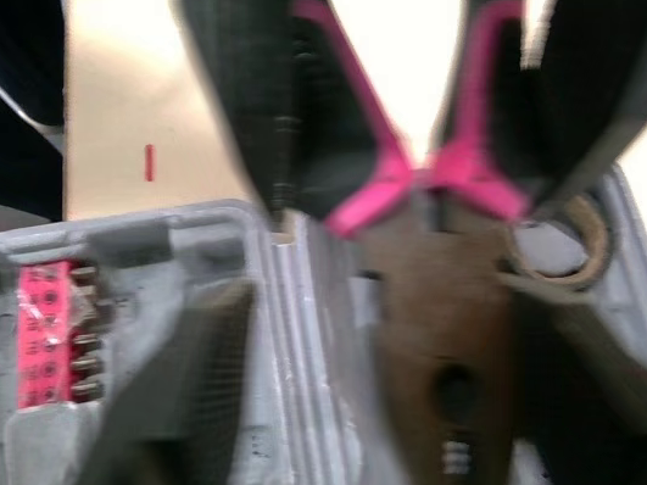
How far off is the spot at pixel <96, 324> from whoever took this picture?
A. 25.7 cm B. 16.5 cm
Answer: B
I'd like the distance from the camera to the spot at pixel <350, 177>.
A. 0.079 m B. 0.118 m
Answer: A
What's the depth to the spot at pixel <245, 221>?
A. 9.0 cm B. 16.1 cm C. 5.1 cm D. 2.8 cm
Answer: B
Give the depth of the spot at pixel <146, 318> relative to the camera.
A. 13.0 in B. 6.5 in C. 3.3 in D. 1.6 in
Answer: B
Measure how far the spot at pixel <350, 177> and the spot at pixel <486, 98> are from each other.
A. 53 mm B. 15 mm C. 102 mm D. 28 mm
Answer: D
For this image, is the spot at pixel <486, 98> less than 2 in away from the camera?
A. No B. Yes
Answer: A
